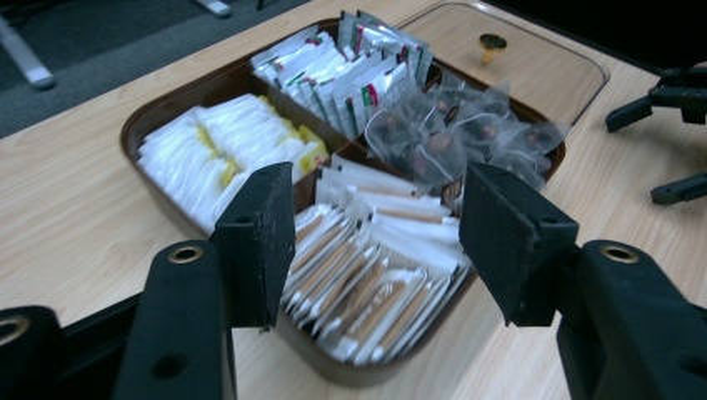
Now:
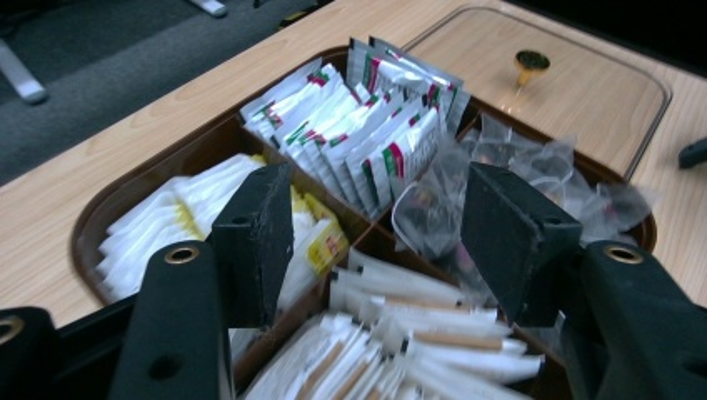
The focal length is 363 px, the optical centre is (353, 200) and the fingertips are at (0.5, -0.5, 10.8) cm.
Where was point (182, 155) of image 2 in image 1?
[201, 92]
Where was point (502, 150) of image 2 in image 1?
[456, 96]
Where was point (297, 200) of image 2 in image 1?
[293, 131]
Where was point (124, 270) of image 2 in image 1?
[157, 167]
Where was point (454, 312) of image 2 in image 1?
[408, 198]
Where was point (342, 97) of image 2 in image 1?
[333, 55]
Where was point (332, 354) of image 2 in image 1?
[315, 222]
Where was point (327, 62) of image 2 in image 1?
[322, 30]
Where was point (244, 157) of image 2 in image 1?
[251, 96]
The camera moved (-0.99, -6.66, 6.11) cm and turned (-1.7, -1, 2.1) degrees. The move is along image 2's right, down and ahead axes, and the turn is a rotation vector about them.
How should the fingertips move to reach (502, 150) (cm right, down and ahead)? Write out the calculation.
Same point in image 1: (456, 96)
Lens distortion: small
Without the rotation = (456, 96) rotated by (1.7, 1, -2.1) degrees = (460, 80)
Shift in y = 80 − 150 = -70 px
Pixels from centre = 80 − 200 = -120 px
Depth = (focal length × move down − pixels from centre × move ahead) / shift = (363 × (-6.66) − (-120) × 6.11) / (-70) = (-2417.58 − (-733.2)) / (-70) = -1684.38 / (-70) = 24.1 cm
Right of the camera = (x − centre x) × depth / focal length = (502 − 353) × 24.1 / 363 = 9.9 cm
Down from the camera = (y − centre y) × depth / focal length = (150 − 200) × 24.1 / 363 = -3.3 cm
From the fingertips = (right, down, depth) − fingertips = (9.9, -3.3, 24.1) − (0.5, -0.5, 10.8) = (9.4, -2.8, 13.3) cm
Between the fingers? no
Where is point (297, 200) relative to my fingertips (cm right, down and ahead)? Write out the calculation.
Same point in image 1: (293, 131)
Lens distortion: small
Without the rotation = (293, 131) rotated by (1.7, 1, -2.1) degrees = (296, 122)
Shift in y = 122 − 200 = -78 px
Pixels from centre = 122 − 200 = -78 px
Depth = (focal length × move down − pixels from centre × move ahead) / shift = (363 × (-6.66) − (-78) × 6.11) / (-78) = (-2417.58 − (-476.58)) / (-78) = -1941 / (-78) = 24.9 cm
Right of the camera = (x − centre x) × depth / focal length = (297 − 353) × 24.9 / 363 = -3.8 cm
Down from the camera = (y − centre y) × depth / focal length = (200 − 200) × 24.9 / 363 = 0.0 cm
From the fingertips = (right, down, depth) − fingertips = (-3.8, 0.0, 24.9) − (0.5, -0.5, 10.8) = (-4.3, 0.5, 14.1) cm
Between the fingers? no
